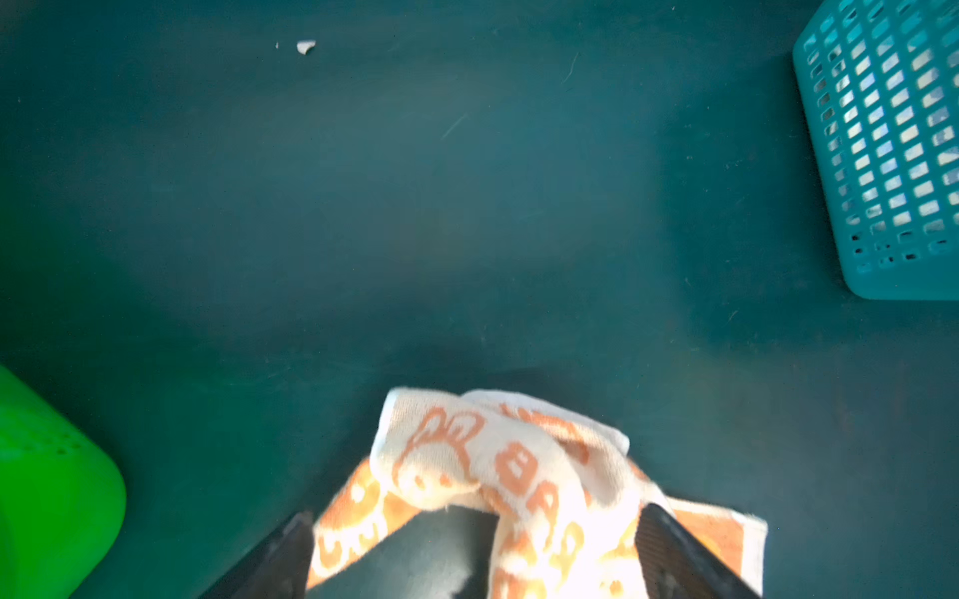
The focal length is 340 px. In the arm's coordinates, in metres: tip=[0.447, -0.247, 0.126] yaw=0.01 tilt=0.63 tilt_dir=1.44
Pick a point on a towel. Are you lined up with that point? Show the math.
Towel: pixel (498, 467)
Where the gripper would land, going straight down: (459, 462)
Gap right in the image: about 0.016 m
Gap up in the image: about 0.000 m
Image right, in the arm's axes = (cos(yaw), sin(yaw)) = (cos(0.01), sin(0.01)) = (1.000, 0.010)
Image up, in the arm's axes = (-sin(yaw), cos(yaw)) = (-0.010, 1.000)
Move = gap right * image right + gap up * image up = 0.016 * (1.000, 0.010) + 0.000 * (-0.010, 1.000) = (0.016, 0.000) m
Goal = tip + move = (0.447, -0.247) + (0.016, 0.000) = (0.463, -0.247) m
Distance to move = sqrt(0.016^2 + 0.000^2) = 0.016 m
Lined up (within 0.02 m)? 0.016 < 0.02, so yes
